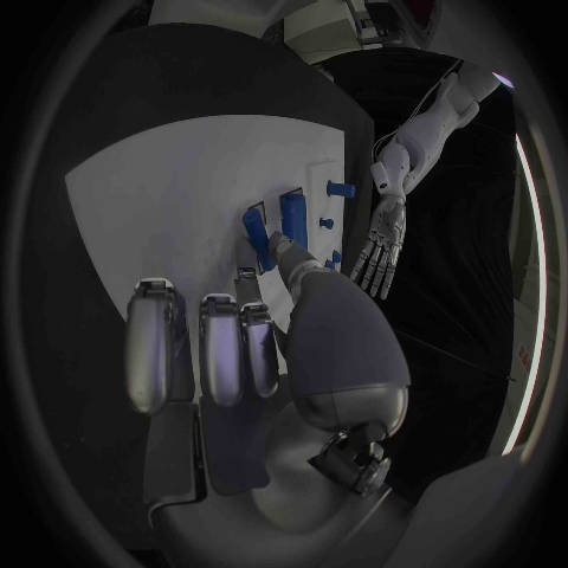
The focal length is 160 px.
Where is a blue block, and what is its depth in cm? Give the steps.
Position in the image: (292, 213)
Endpoints: (281, 219), (305, 218)
Span in the image = sqrt((305 - 281)^2 + (219 - 218)^2) = 24 px
True span: about 2.5 cm
Distance = focal length * true span / span in the image = 160 * 2.5 / 24 = 16.7 cm
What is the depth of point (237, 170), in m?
0.125
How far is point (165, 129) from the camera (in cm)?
7.2
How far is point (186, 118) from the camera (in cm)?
8.1
